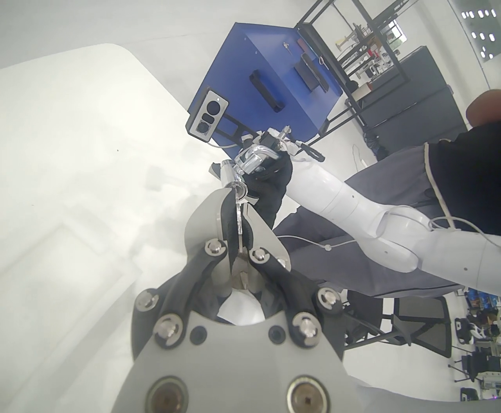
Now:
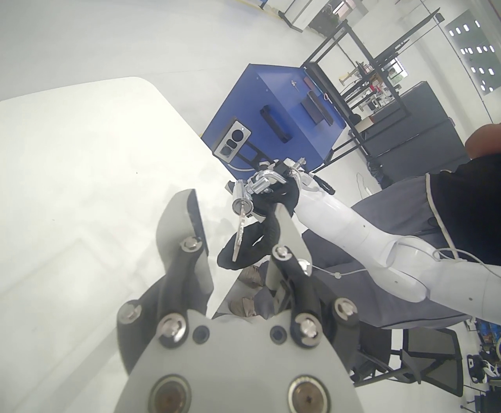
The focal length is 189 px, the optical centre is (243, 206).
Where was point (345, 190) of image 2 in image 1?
[340, 163]
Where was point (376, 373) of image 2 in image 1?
[368, 336]
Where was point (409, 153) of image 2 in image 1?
[407, 123]
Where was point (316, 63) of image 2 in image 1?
[310, 24]
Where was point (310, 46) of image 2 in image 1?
[303, 6]
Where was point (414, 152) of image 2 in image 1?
[411, 121]
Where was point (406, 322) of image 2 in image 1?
[399, 291]
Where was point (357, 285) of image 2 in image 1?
[351, 256]
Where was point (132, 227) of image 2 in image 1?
[117, 209]
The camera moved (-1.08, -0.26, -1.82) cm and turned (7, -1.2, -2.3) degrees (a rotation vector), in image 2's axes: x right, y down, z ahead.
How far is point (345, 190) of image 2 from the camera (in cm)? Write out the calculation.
Match in image 1: (340, 163)
Lens distortion: small
Corrected for the turn = (340, 163) rotated by (-7, 1.2, 2.3) degrees = (344, 190)
Parallax in x = 344 − 345 = -1 px, too small to triangulate
Depth by eye ≈ 298.2 cm
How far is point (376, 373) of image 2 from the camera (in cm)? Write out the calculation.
Match in image 1: (368, 336)
Lens distortion: too large to triangulate
Depth by eye ≈ 127.0 cm
